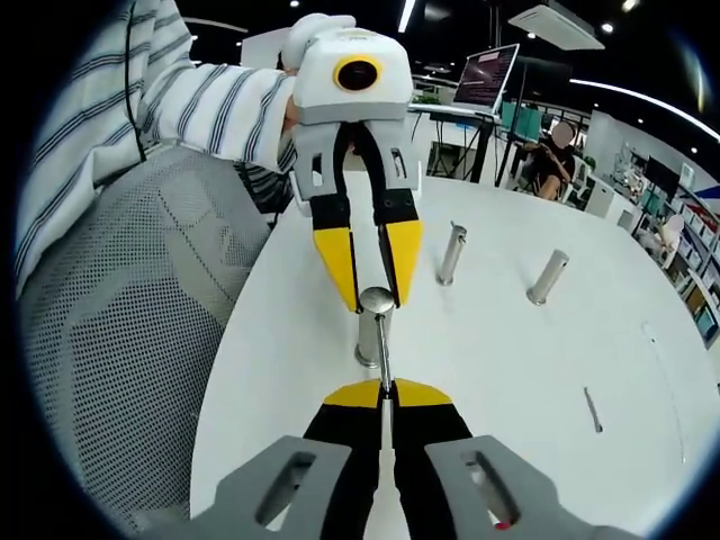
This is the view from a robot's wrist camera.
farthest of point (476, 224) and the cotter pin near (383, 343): point (476, 224)
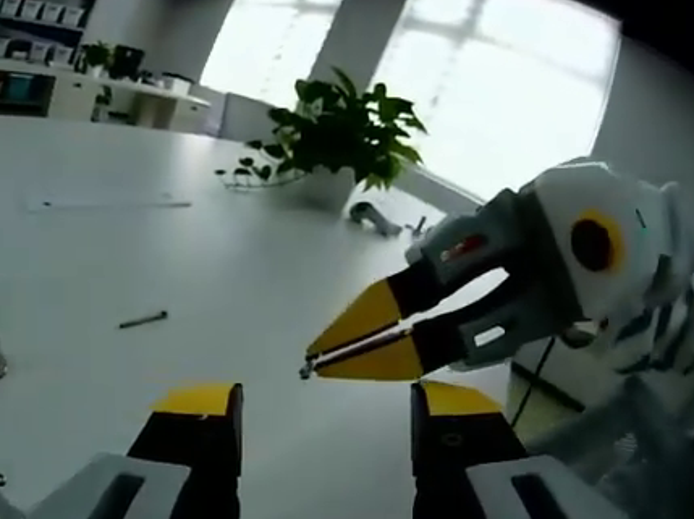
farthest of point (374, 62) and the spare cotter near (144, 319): point (374, 62)
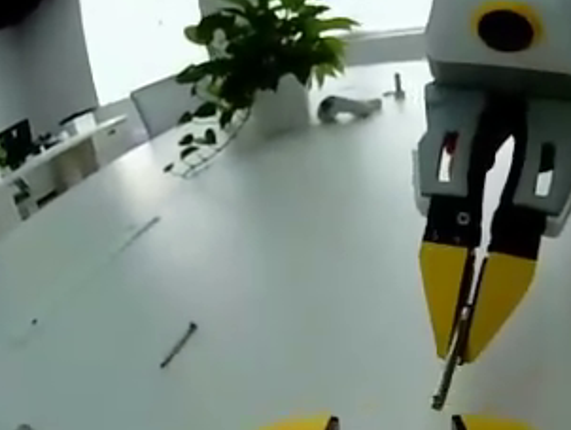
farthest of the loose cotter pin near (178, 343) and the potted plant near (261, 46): the potted plant
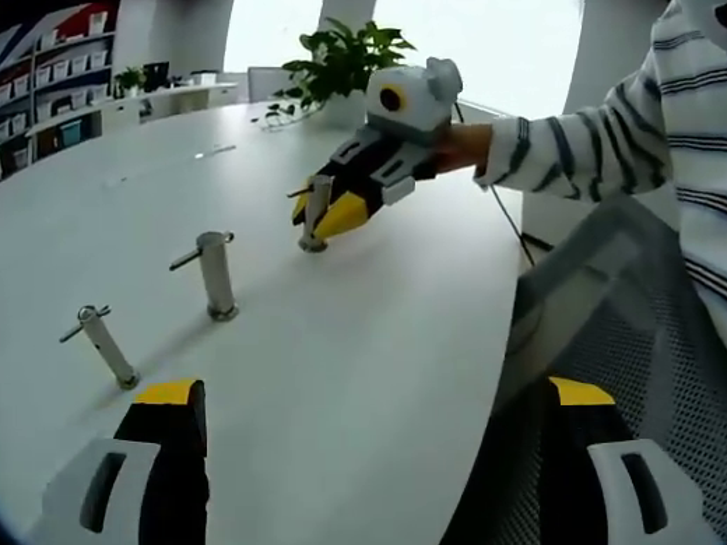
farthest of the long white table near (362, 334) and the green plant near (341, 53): the green plant
